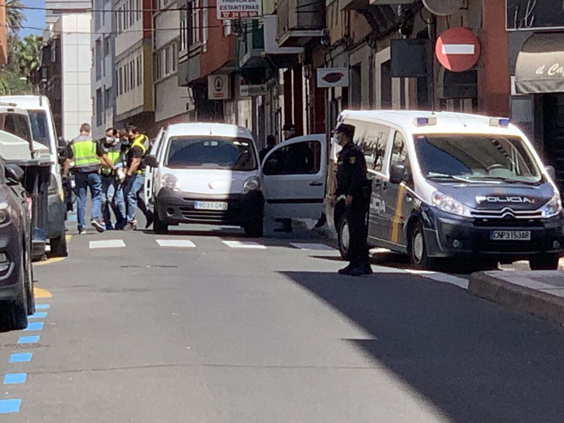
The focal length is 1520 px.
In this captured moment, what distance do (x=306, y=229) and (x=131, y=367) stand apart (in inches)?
786

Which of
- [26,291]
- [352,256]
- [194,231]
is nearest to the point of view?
[26,291]

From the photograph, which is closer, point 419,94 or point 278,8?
point 419,94

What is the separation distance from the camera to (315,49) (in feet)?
142

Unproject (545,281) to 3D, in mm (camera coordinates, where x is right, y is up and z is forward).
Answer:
(2469, -653, 14227)

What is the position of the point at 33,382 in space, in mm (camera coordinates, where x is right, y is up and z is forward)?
(-1473, -1009, 8984)

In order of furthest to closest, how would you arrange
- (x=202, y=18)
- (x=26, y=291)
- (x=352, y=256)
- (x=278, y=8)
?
(x=202, y=18) > (x=278, y=8) > (x=352, y=256) > (x=26, y=291)

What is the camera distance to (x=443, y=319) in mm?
12352

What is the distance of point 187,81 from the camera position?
6431 cm

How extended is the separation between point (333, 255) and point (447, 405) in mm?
12992

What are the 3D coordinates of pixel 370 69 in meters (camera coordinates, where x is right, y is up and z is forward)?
(2.02, 3.23, 34.62)

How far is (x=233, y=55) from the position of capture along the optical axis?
53.0 meters

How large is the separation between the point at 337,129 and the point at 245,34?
105ft

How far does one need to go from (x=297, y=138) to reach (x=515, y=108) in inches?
169

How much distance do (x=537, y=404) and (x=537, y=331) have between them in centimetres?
339

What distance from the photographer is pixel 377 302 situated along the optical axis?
13.7 meters

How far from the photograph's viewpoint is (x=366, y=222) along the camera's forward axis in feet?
56.2

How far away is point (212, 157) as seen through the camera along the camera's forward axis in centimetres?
2620

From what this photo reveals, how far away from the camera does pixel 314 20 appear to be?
1582 inches

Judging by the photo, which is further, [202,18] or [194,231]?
[202,18]

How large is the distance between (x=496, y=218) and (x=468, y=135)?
71.3 inches

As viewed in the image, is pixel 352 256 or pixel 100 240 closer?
pixel 352 256

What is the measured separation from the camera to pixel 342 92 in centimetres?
3875
